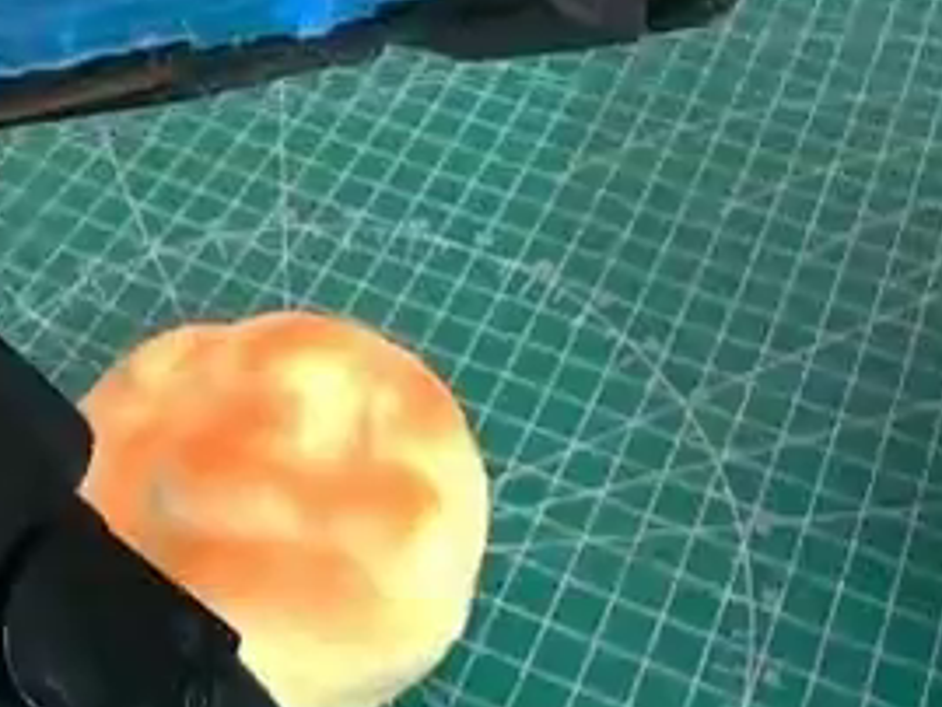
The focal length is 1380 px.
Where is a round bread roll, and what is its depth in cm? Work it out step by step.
Position in the image: (285, 460)
Edges: (166, 334), (449, 644)
Size in pixels = √((449 − 166)² + (644 − 334)²) = 420 px
Physical size ≈ 7.4 cm
Distance = focal length × physical size / size in pixels = 1380 × 7.4 / 420 = 24.3 cm
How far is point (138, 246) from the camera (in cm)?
31.6
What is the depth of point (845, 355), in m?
0.294
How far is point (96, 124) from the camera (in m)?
0.341
